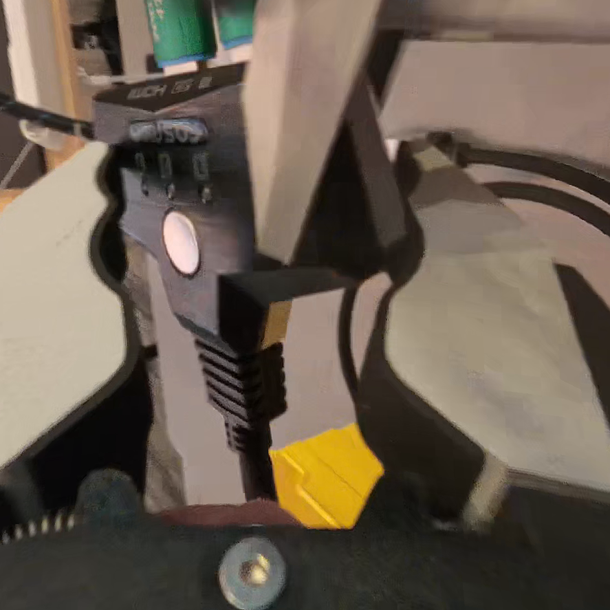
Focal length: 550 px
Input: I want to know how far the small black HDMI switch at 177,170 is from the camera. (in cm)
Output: 10.3 cm
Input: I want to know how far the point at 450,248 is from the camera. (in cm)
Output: 9.4 cm
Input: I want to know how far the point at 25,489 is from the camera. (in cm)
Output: 6.5 cm
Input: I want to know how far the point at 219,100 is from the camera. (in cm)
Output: 8.9 cm
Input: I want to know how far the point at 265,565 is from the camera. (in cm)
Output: 5.7 cm
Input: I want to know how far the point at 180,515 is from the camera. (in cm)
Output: 10.8 cm
